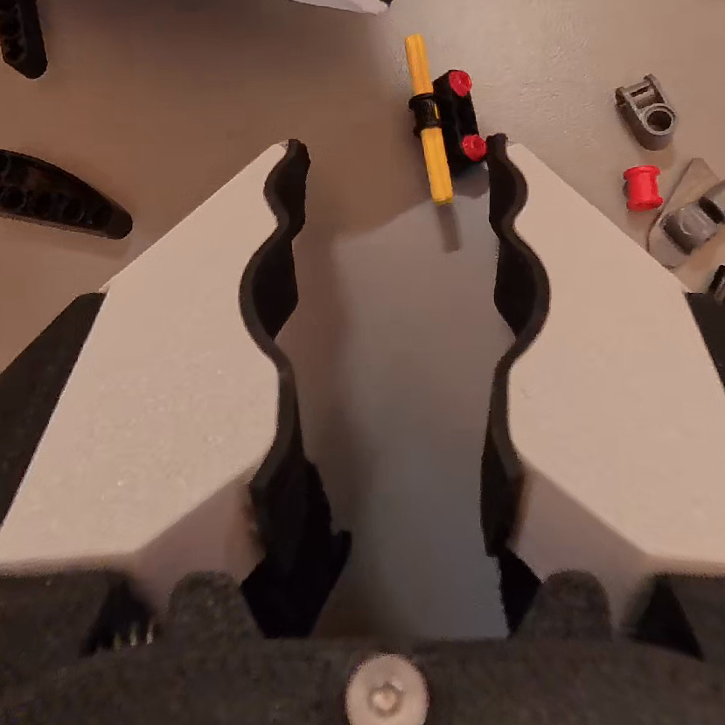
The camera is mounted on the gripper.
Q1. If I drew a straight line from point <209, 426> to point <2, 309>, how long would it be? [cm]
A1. 12.2 centimeters

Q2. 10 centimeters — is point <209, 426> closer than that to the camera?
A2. yes

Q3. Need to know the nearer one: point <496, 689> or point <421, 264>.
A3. point <496, 689>

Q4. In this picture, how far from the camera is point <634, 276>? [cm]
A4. 9.4 centimeters

